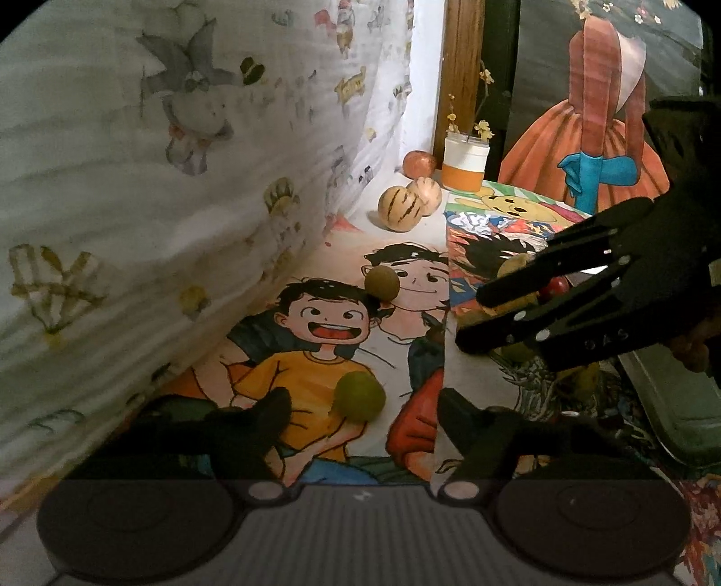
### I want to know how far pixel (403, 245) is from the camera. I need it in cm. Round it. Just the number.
35

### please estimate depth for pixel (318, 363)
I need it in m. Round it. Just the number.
0.19

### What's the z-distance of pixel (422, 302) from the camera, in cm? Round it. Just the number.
26

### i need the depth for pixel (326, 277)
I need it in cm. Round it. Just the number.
27

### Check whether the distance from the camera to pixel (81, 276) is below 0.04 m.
No

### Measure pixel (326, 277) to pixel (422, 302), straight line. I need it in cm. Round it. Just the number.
8

